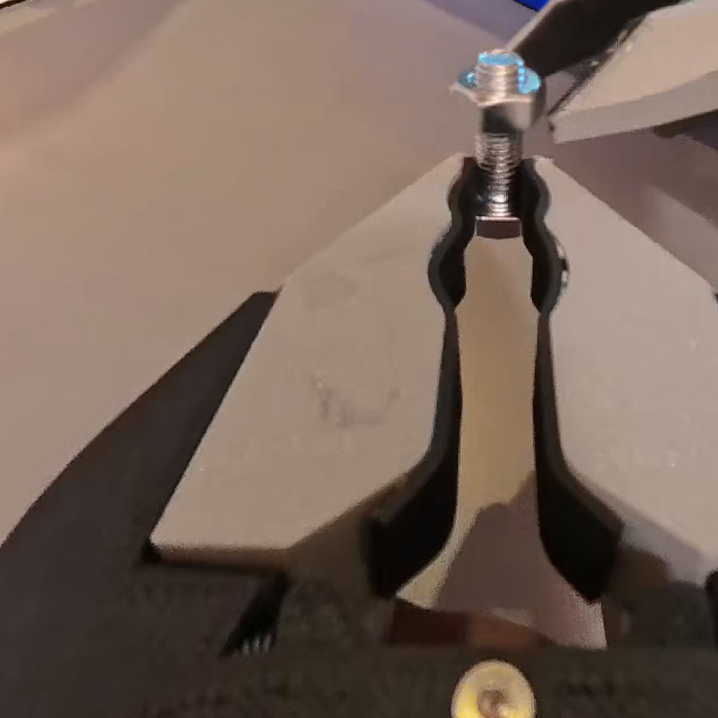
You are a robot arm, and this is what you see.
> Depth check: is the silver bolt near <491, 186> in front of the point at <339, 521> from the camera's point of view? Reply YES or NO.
NO
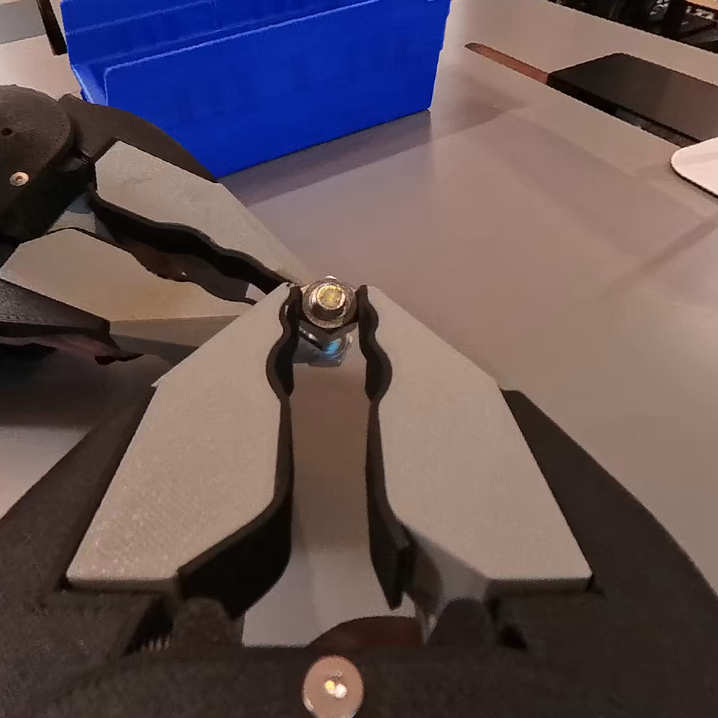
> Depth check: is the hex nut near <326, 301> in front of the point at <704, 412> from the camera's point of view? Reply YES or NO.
YES
